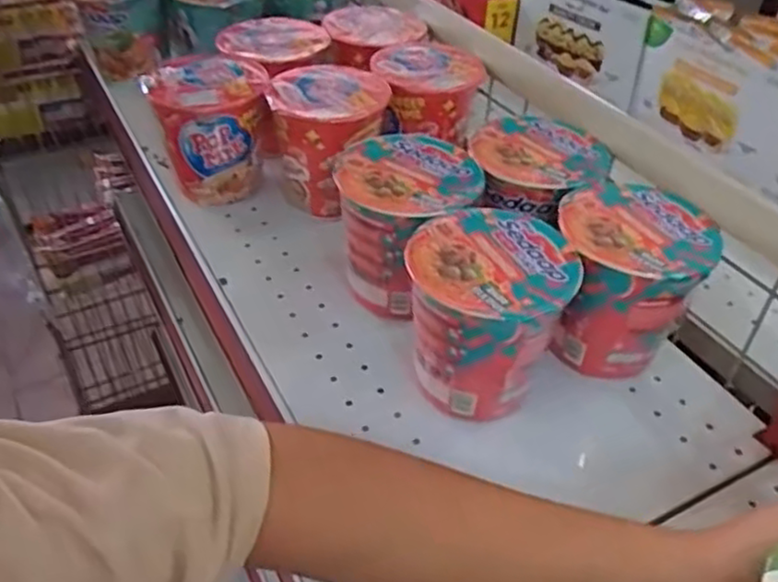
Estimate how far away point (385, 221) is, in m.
0.49
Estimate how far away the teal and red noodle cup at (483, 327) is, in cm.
48.3
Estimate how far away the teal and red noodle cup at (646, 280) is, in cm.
51.7
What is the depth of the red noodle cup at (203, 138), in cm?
64.2
